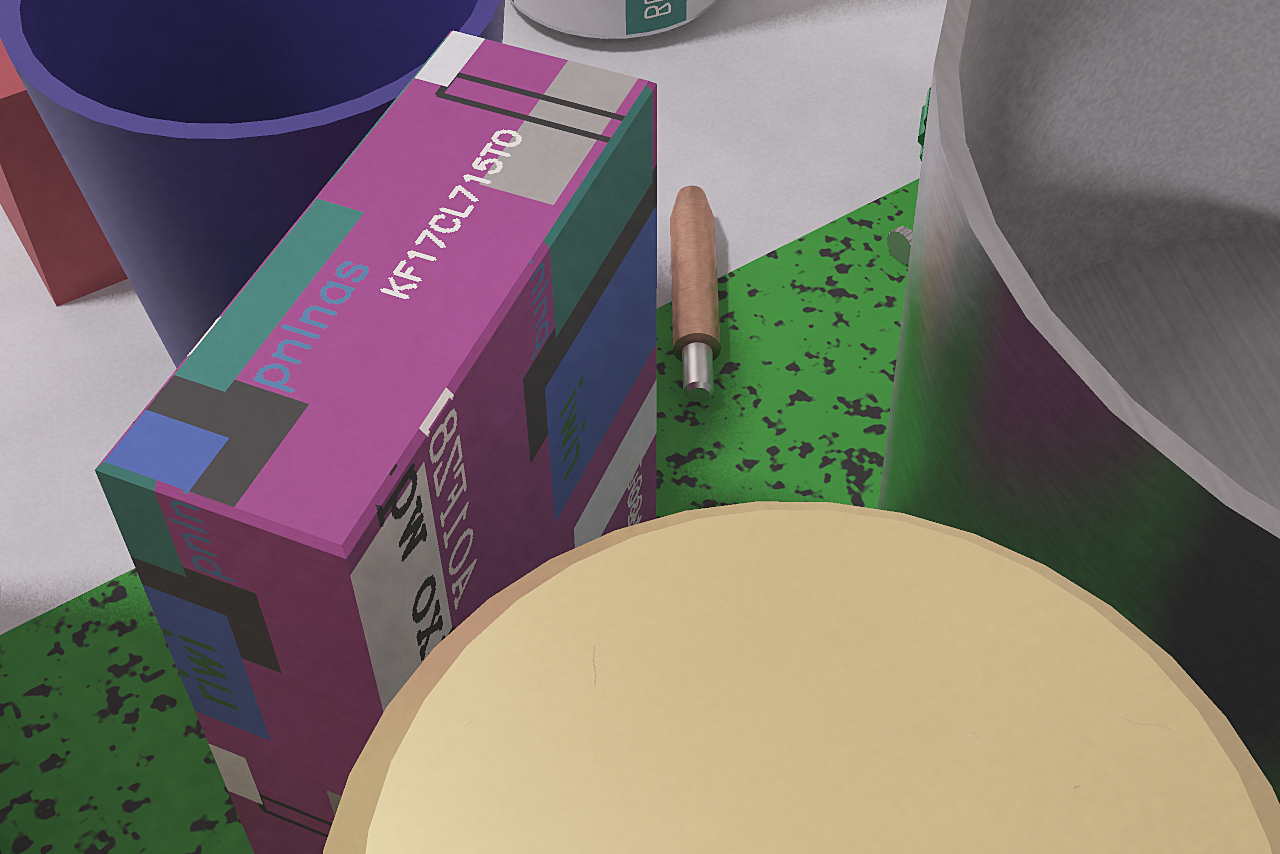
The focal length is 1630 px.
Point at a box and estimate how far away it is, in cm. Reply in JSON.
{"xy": [401, 415], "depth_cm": 16.5}
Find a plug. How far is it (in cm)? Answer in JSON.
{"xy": [694, 292], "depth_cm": 29.9}
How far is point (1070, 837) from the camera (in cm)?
11.9
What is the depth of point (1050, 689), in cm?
12.7
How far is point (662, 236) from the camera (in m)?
0.32
